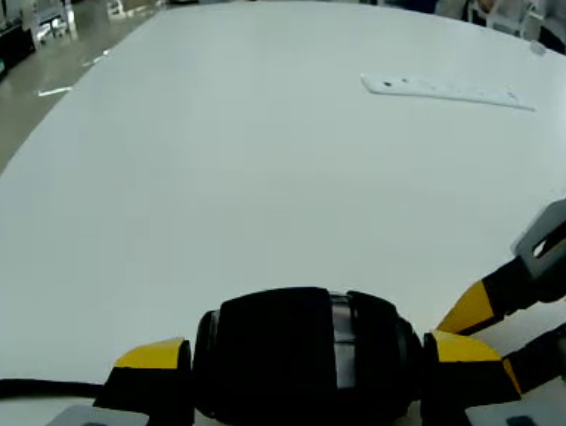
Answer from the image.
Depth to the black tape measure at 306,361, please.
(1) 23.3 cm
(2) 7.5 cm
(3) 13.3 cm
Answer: 2
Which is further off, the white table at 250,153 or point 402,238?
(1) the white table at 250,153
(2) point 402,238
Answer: 1
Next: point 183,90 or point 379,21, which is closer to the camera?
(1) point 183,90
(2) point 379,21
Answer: 1
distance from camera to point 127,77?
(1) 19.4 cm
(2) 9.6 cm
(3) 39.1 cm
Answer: 3
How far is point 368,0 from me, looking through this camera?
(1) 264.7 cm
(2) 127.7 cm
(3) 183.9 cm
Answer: 1
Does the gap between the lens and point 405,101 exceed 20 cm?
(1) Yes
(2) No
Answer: 1
